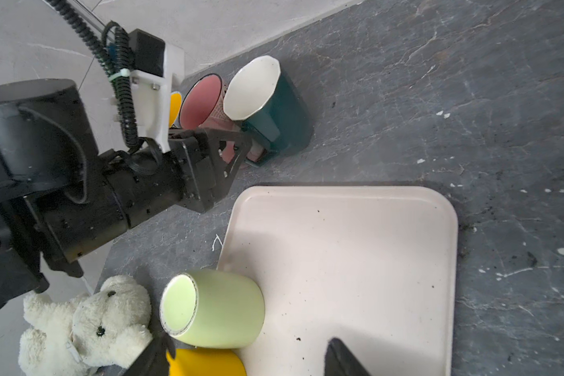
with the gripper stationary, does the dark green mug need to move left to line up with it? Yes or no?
Yes.
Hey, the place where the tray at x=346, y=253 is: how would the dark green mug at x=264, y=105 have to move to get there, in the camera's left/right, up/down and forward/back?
Right 90 mm, down 151 mm and back 3 mm.
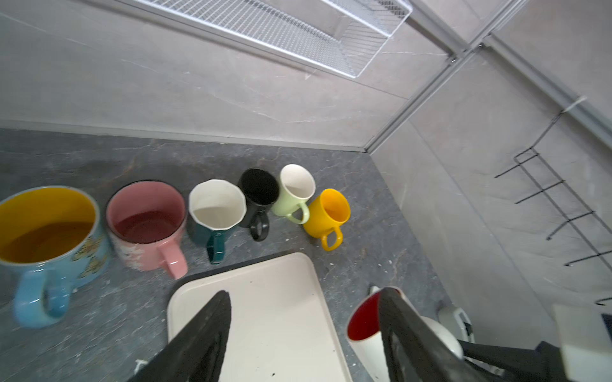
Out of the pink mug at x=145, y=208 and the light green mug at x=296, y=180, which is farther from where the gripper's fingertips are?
The light green mug.
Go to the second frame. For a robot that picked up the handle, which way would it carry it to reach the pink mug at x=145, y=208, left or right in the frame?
Left.
